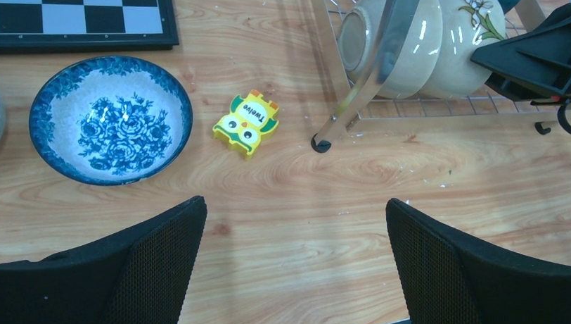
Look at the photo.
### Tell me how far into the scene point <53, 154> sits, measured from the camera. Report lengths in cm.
approx. 23.6 cm

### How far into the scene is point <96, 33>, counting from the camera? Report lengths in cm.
approx. 31.2 cm

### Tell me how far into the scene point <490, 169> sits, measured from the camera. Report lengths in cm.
approx. 40.5 cm

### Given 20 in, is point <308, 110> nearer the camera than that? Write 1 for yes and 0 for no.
1

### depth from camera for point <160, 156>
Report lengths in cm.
approx. 28.7 cm

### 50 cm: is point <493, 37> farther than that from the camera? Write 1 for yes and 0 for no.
0

